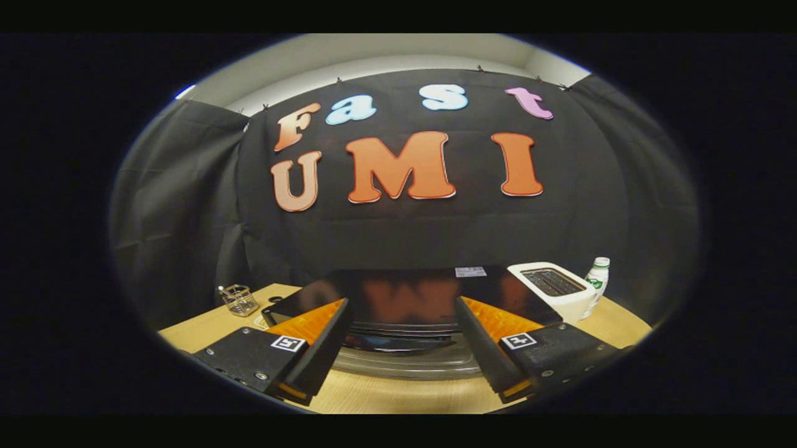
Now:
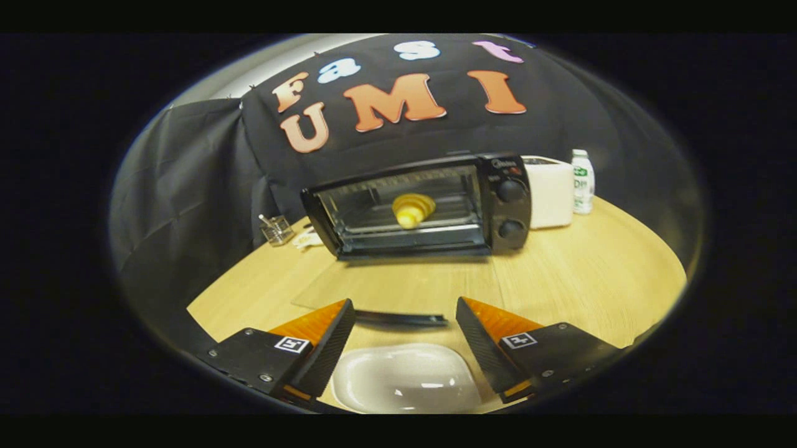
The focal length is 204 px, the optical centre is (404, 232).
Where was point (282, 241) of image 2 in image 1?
[243, 313]
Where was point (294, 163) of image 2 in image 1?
[274, 218]
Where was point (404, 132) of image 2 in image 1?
[402, 213]
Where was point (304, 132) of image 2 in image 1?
[292, 185]
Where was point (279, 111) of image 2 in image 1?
[276, 149]
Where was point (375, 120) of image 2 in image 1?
[372, 191]
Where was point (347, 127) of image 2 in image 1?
[339, 194]
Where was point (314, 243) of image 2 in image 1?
hidden
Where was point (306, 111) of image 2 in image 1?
[301, 158]
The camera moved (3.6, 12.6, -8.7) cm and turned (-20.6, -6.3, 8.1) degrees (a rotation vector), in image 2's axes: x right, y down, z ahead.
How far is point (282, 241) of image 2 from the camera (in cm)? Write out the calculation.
In image 1: (243, 313)
Lens distortion: too large to triangulate
Estimated depth ≈ 58.9 cm
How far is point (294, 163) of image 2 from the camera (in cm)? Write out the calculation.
In image 1: (274, 218)
Lens distortion: too large to triangulate
Estimated depth ≈ 87.6 cm
